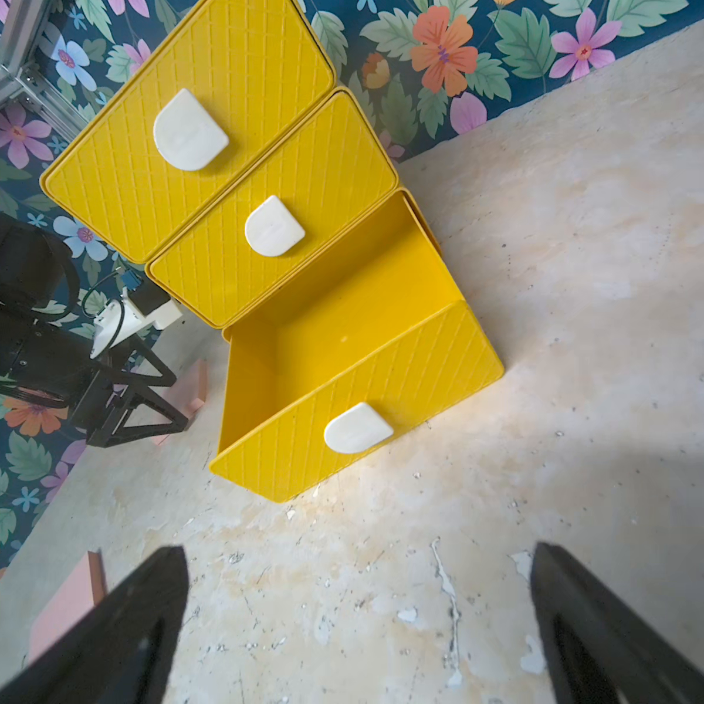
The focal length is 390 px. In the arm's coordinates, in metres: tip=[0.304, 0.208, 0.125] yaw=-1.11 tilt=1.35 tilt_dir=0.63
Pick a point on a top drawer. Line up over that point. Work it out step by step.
Top drawer: at (242, 54)
Where the gripper would land: (518, 665)
Gap right in the image ≈ -0.015 m
Gap up in the image ≈ 0.234 m
Image right, in the arm's axes = (cos(yaw), sin(yaw)) = (cos(-1.11), sin(-1.11)) = (0.445, -0.896)
Image up, in the arm's axes = (-sin(yaw), cos(yaw)) = (0.896, 0.445)
Move = gap right × image right + gap up × image up = -0.015 × (0.445, -0.896) + 0.234 × (0.896, 0.445) = (0.203, 0.118) m
New position = tip + move = (0.304, 0.208) + (0.203, 0.118) = (0.507, 0.326) m
Distance to move = √(0.203² + 0.118²) = 0.235 m
Already lined up (within 0.02 m)? 0.235 ≥ 0.02, so no
